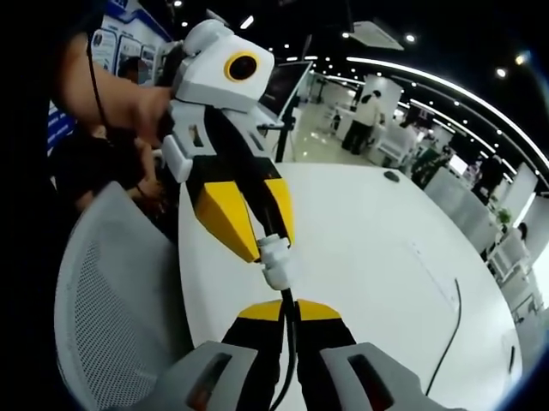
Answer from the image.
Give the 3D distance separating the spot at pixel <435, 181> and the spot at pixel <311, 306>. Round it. 119 centimeters
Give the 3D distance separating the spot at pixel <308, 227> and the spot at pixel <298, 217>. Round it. 4 centimeters
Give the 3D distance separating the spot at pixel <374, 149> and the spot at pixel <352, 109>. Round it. 227 centimeters
